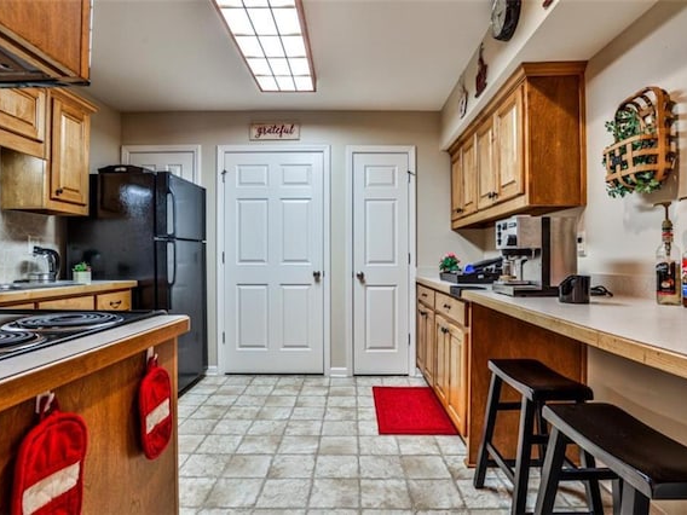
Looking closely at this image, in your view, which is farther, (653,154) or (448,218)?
(448,218)

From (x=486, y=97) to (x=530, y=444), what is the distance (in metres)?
2.02

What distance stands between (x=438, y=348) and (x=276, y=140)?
2.38 meters

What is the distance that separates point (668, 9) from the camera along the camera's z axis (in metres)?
1.58

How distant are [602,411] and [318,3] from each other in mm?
2307

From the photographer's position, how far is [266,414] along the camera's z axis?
2866 millimetres

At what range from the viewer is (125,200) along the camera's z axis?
3124mm

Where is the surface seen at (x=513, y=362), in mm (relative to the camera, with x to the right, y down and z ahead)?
(791, 486, 1878)

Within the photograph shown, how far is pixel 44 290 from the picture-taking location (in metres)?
2.21

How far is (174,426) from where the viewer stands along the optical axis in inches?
49.6

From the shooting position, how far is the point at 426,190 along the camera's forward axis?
3.84m

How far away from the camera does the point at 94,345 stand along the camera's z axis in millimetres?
822

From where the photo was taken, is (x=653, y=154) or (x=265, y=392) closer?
(x=653, y=154)

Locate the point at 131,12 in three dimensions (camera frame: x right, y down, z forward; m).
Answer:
(-1.21, -1.40, 2.35)

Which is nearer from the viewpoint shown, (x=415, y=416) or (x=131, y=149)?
(x=415, y=416)

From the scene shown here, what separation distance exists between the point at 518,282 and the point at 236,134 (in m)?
2.92

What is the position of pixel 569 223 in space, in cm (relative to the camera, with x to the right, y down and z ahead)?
(108, -17, 193)

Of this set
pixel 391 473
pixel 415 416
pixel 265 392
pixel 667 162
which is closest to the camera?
pixel 667 162

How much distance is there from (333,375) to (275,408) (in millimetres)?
905

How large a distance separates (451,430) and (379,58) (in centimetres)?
255

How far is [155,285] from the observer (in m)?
3.09

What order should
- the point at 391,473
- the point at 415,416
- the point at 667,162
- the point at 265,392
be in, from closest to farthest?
the point at 667,162 → the point at 391,473 → the point at 415,416 → the point at 265,392

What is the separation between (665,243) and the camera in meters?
1.51
